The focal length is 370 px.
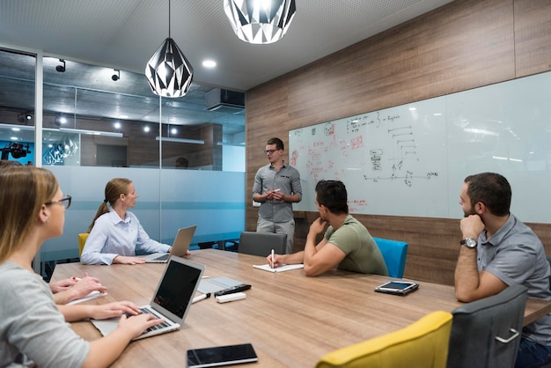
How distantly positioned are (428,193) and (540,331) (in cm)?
194

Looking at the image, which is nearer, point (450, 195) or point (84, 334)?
point (84, 334)

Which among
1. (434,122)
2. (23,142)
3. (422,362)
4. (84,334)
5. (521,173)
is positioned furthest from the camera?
(23,142)

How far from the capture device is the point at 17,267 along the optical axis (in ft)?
3.11

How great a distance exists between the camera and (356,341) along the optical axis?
1.14m

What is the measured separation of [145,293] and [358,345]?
1.33m

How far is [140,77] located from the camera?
4938mm

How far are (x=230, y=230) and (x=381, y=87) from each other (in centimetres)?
305

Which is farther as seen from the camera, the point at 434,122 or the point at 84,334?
the point at 434,122

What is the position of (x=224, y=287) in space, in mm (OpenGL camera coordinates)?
(-252, -505, -1784)

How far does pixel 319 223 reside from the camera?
2.35 metres

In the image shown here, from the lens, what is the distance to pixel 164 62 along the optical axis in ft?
8.13

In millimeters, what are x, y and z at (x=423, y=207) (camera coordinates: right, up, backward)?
(1367, -215, -3367)

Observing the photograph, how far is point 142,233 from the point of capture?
9.84 feet

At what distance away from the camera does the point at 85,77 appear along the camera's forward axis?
471 cm

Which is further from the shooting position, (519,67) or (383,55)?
(383,55)

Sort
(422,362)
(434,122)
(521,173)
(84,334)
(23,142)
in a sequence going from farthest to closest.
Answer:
(23,142)
(434,122)
(521,173)
(84,334)
(422,362)

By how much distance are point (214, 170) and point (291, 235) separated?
5.51 feet

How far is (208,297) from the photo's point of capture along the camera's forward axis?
5.44 ft

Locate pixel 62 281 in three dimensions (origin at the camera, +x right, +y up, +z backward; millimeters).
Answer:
(-1058, -482, -1811)

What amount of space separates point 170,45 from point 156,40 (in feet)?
5.27

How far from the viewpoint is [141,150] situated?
491 cm

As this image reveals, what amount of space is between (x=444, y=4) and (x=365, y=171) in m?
1.68
